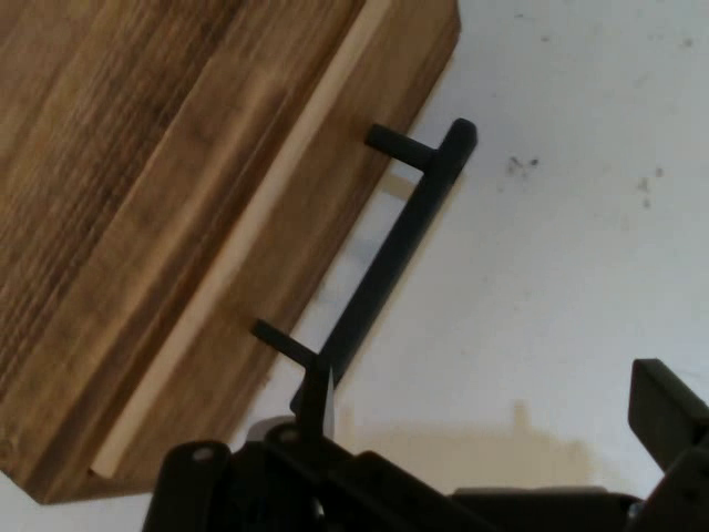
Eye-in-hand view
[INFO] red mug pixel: can't see any red mug
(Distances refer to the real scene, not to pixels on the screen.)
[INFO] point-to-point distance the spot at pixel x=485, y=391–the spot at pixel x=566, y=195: 128 mm
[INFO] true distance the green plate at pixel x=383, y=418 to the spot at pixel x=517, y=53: not in frame
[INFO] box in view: 1
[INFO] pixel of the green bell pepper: no green bell pepper in this image
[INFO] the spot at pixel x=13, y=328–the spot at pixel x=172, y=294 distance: 83 mm
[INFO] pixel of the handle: x=398, y=249
